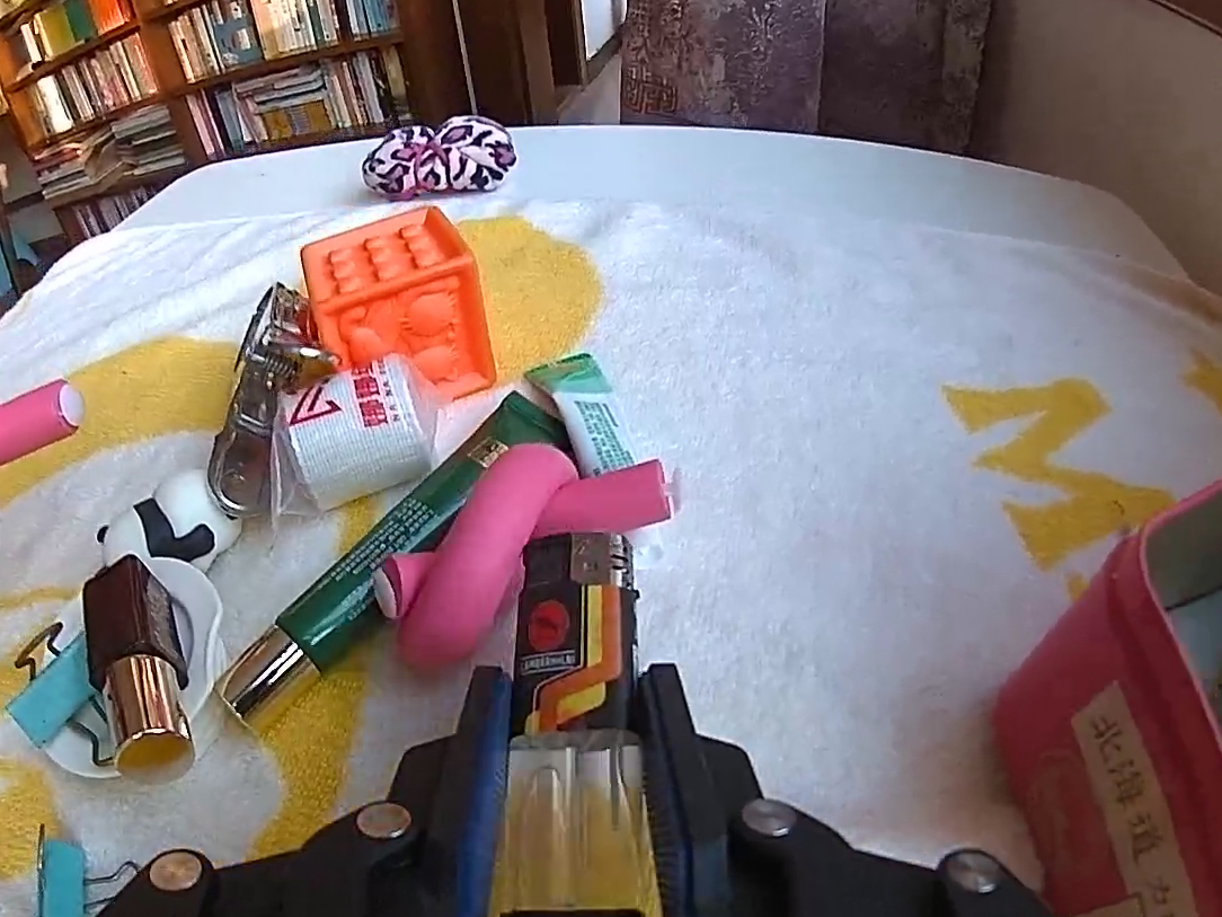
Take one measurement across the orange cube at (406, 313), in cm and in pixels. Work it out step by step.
Physical span ≈ 5.4 cm
Edges: (321, 341), (483, 288)
Span in the image = sqrt((483 - 321)^2 + (341 - 288)^2) = 170 px
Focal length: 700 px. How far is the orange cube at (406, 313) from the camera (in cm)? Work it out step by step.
Distance from the camera = focal length * physical span / span in the image = 700 * 5.4 / 170 = 22.2 cm
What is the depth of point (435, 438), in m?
0.224
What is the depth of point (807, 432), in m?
0.208
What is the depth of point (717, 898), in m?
0.069
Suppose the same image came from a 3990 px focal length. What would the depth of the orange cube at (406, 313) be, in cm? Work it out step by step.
Distance from the camera = focal length * physical span / span in the image = 3990 * 5.4 / 170 = 126.7 cm
